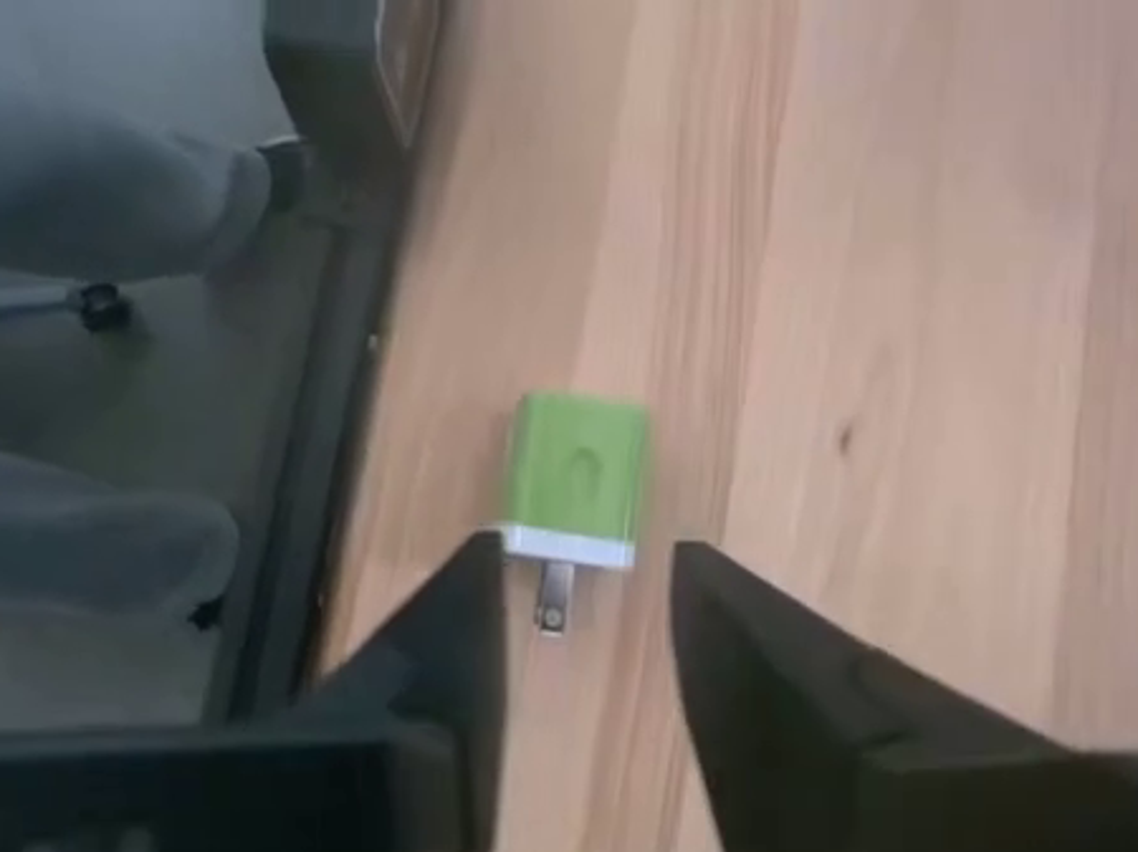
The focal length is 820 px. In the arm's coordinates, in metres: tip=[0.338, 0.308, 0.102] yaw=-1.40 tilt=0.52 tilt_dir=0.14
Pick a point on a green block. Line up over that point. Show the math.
Green block: at (575, 481)
Spot straight below the gripper: (559, 587)
Gap right in the image ≈ 0.002 m
Gap up in the image ≈ 0.024 m
Image right, in the arm's axes = (cos(yaw), sin(yaw)) = (cos(-1.40), sin(-1.40)) = (0.170, -0.985)
Image up, in the arm's axes = (-sin(yaw), cos(yaw)) = (0.985, 0.170)
Move = gap right * image right + gap up * image up = 0.002 * (0.170, -0.985) + 0.024 * (0.985, 0.170) = (0.024, 0.002) m
Goal = tip + move = (0.338, 0.308) + (0.024, 0.002) = (0.362, 0.310) m
Length of the move = sqrt(0.024^2 + 0.002^2) = 0.024 m
Lined up before the move (within 0.02 m)? 0.024 >= 0.02, so no
